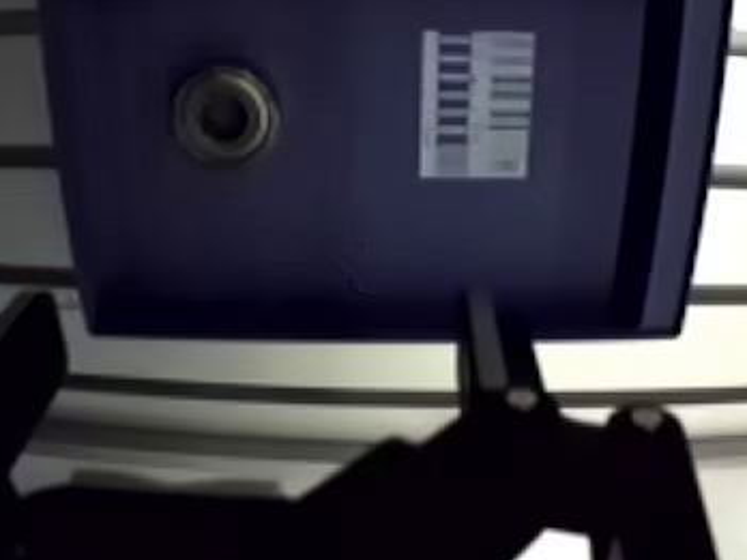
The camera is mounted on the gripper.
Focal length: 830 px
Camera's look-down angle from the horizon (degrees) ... 60
